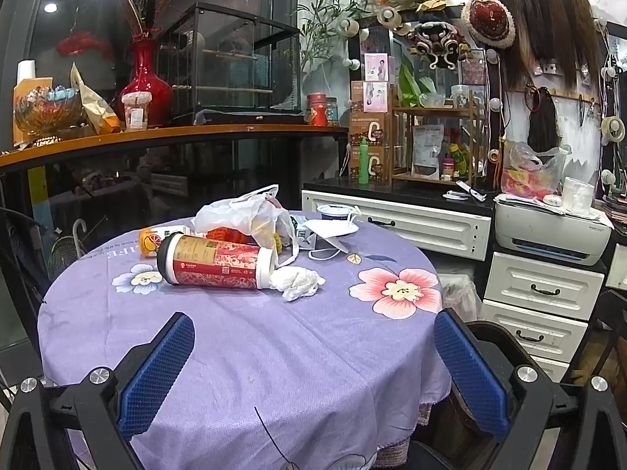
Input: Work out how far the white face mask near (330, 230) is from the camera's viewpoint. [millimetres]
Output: 561 millimetres
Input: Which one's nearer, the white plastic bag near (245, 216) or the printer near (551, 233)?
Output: the white plastic bag
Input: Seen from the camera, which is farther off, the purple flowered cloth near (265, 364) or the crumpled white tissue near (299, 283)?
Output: the crumpled white tissue
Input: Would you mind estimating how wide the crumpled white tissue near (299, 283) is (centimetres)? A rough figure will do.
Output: 5 centimetres
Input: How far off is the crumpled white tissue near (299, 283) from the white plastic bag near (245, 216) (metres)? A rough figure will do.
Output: 0.16 metres
